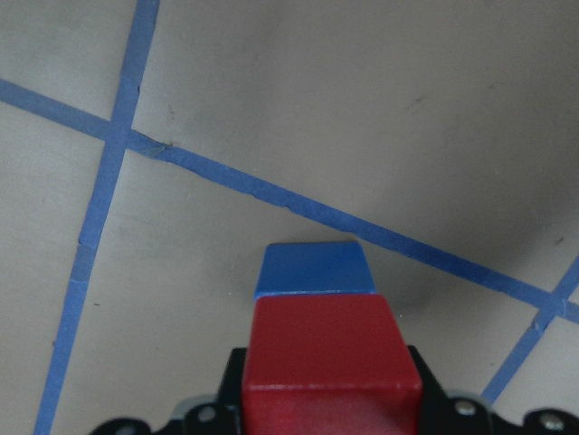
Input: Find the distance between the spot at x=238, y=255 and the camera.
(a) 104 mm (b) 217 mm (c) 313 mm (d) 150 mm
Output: b
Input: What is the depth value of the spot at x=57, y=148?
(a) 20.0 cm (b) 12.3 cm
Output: a
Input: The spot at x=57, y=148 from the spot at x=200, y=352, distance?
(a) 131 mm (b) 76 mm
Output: a
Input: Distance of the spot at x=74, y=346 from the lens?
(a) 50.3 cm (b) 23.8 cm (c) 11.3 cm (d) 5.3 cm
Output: b
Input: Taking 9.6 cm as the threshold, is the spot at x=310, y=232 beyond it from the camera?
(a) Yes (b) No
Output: a
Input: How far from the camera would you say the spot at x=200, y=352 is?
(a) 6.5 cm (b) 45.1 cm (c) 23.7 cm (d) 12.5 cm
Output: c
